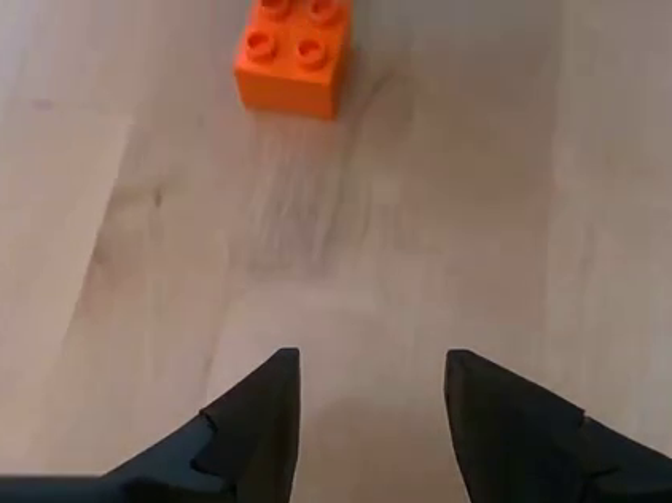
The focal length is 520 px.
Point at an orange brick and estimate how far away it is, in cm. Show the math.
Location: (295, 42)
Edge pixels: (239, 45), (344, 61)
Span in the image = √((344 − 239)² + (61 − 45)²) = 106 px
Real span ≈ 3.3 cm
Depth = focal length × real span / span in the image = 520 × 3.3 / 106 = 16.2 cm
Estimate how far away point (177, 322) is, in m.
0.155
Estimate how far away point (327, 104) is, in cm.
16.4
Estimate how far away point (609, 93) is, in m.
0.170
